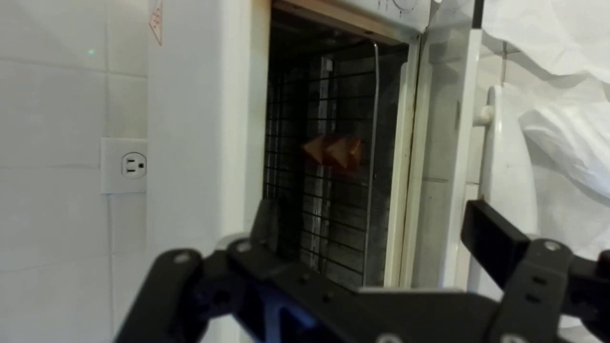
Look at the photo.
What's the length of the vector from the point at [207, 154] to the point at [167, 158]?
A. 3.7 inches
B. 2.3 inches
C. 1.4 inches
A. 3.7 inches
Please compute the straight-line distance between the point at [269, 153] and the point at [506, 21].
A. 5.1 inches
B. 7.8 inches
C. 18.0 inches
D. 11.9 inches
D. 11.9 inches
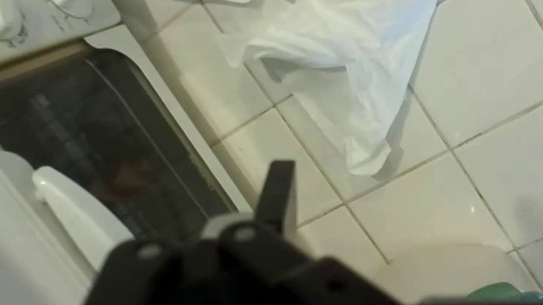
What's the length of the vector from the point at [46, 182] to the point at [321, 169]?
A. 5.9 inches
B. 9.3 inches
B. 9.3 inches
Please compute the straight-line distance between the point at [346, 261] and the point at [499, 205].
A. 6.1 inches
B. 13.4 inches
A. 6.1 inches
